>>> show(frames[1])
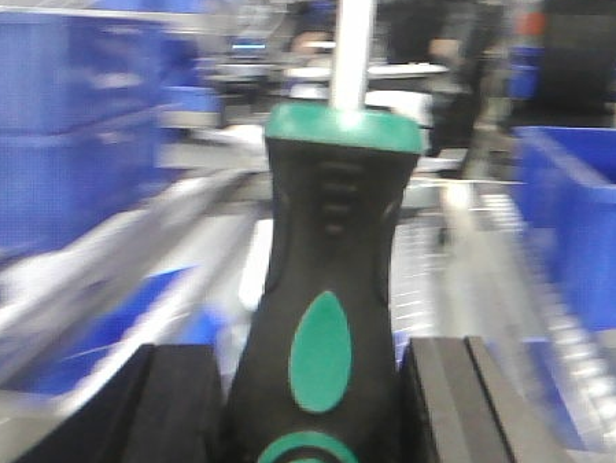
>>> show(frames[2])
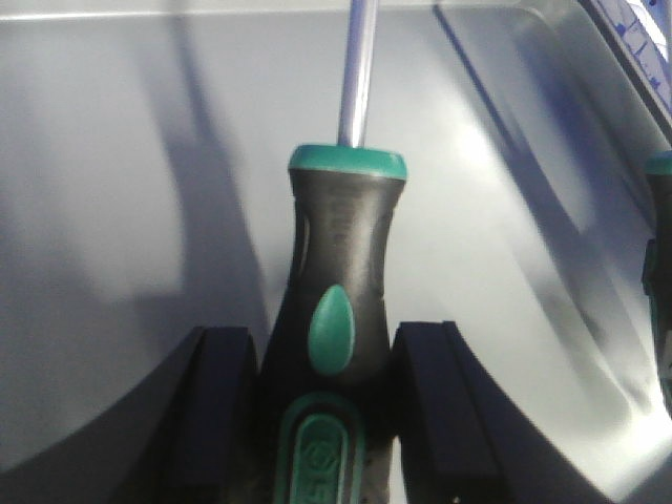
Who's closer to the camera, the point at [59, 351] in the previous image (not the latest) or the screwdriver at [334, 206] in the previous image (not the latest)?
the screwdriver at [334, 206] in the previous image (not the latest)
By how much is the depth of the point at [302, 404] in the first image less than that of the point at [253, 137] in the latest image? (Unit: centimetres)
6.8 centimeters
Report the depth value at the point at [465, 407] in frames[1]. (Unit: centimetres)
9.6 centimeters
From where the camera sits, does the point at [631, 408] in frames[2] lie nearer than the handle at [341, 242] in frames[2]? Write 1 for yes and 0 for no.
0
